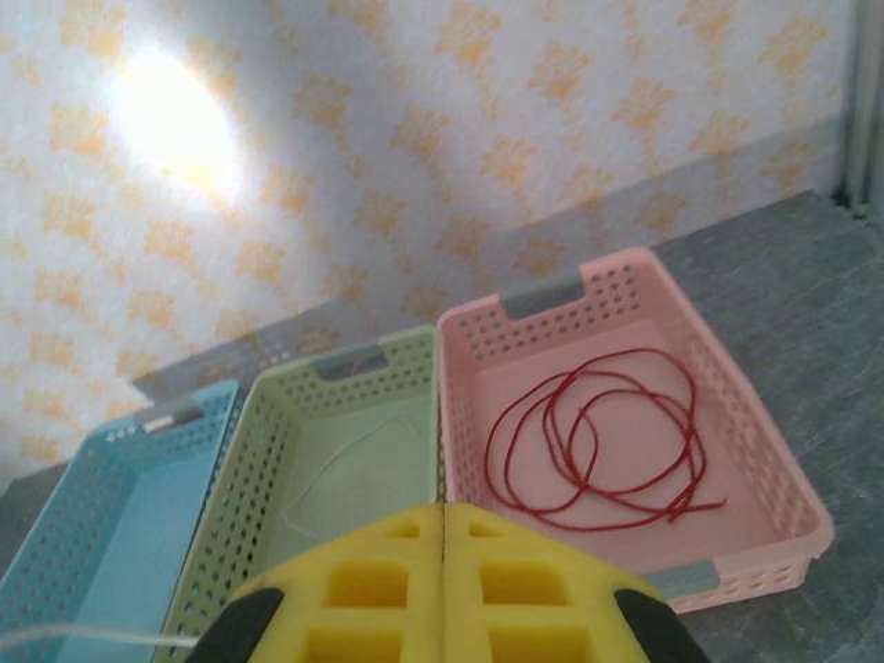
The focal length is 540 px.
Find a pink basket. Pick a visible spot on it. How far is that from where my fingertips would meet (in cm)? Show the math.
Where the fingertips would meet: at (449, 530), depth ≈ 9.3 cm
Pink basket: at (763, 525), depth ≈ 36.3 cm
Ahead = object depth − fingertip depth = 36.3 − 9.3 = 27.0 cm
Right of the fingertips ≈ 21.4 cm
Down from the fingertips ≈ 10.0 cm
Distance = √(ahead² + right² + down²) = √(27.0² + 21.4² + 10.0²) = 35.9 cm
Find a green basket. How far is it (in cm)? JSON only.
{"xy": [333, 452], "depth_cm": 56.2}
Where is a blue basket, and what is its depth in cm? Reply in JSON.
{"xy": [100, 560], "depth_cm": 57.0}
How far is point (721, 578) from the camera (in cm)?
28.4
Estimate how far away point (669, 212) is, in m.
0.603
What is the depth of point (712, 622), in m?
0.339
